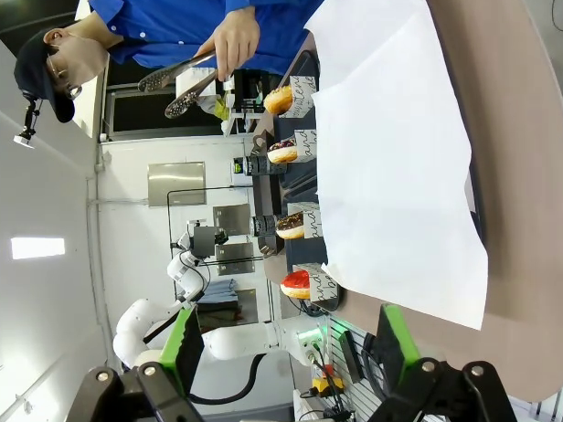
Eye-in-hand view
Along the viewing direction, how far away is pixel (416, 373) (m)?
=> ~0.088 m
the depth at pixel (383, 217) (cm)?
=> ~39.7 cm
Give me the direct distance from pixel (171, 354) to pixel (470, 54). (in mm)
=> ~328 mm
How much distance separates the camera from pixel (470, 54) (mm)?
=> ~254 mm
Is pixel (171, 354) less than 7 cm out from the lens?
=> no
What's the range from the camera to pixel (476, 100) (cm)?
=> ~26.0 cm
